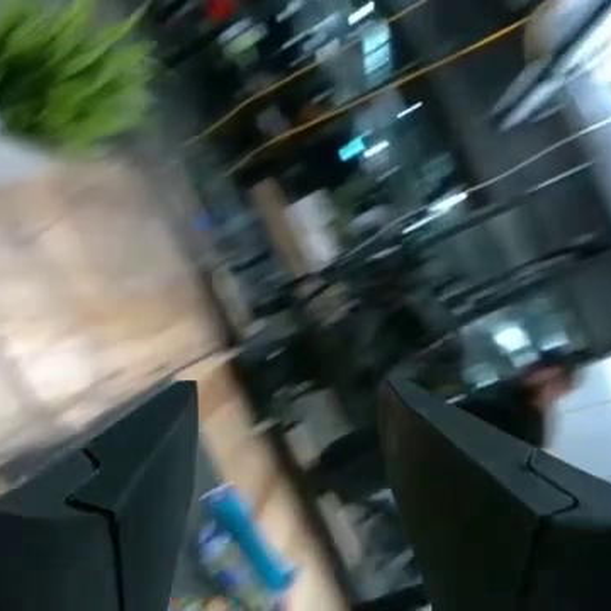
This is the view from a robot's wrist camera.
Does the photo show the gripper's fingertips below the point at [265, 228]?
Yes.

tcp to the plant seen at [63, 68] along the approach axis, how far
The forward distance from the fingertips along the gripper's pointing direction to the plant seen at [63, 68] is 281 millimetres.

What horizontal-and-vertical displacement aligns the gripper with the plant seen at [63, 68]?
The planar move that aligns the end effector with the plant seen at [63, 68] is 125 millimetres left and 81 millimetres up.

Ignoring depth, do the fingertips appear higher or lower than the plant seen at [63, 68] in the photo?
In the photo, the fingertips appear lower than the plant seen at [63, 68].

